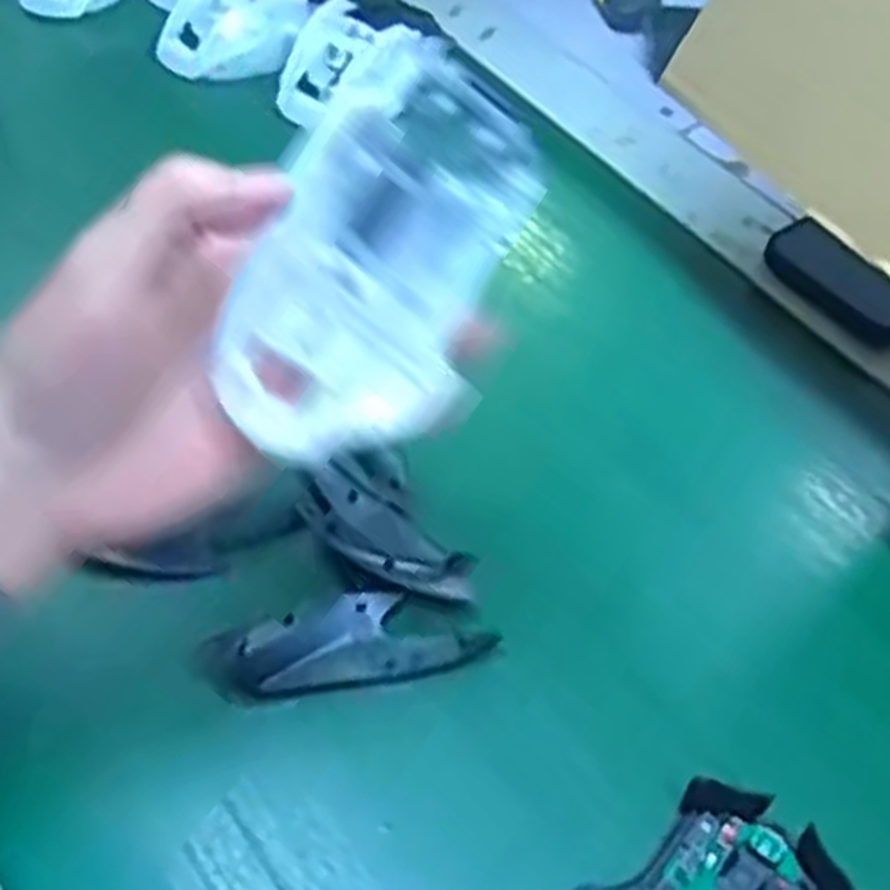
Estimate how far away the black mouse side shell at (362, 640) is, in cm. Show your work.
Edges: (206, 678), (496, 632)
Actual size ≈ 10.5 cm
Size in the image = √((496 − 206)² + (678 − 632)²) = 294 px
Focal length ≈ 1150 px
Depth = focal length × actual size / size in the image = 1150 × 10.5 / 294 = 41.1 cm
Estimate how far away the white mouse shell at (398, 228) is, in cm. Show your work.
Edges: (458, 63), (286, 463)
Actual size ≈ 12.7 cm
Size in the image = √((458 − 286)² + (463 − 63)²) = 435 px
Depth = focal length × actual size / size in the image = 1150 × 12.7 / 435 = 33.6 cm
